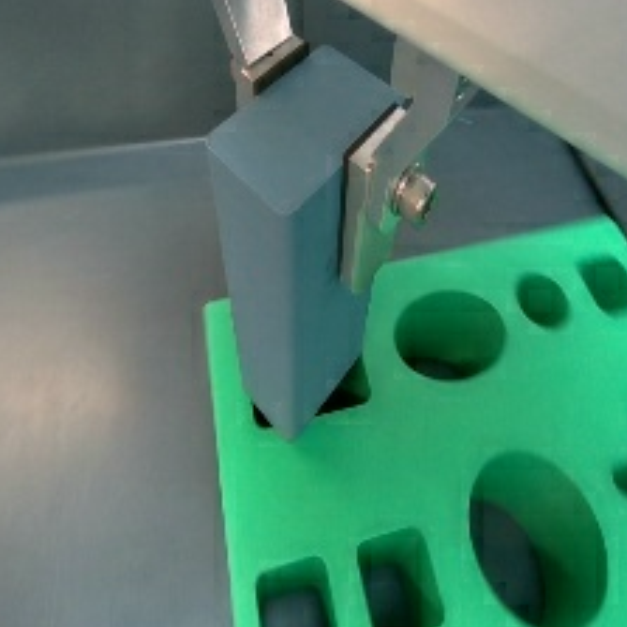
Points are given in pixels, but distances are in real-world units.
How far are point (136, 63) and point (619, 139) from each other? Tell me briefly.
Approximately 31.0 cm.
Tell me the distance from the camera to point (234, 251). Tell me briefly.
The camera is 13.0 cm from point (234, 251).
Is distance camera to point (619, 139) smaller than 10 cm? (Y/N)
Y
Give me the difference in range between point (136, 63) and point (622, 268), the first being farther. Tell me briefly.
Close to 6.0 cm.
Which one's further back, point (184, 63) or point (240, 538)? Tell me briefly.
The more distant is point (184, 63).
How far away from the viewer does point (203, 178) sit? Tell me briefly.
I'd say 32.1 cm.
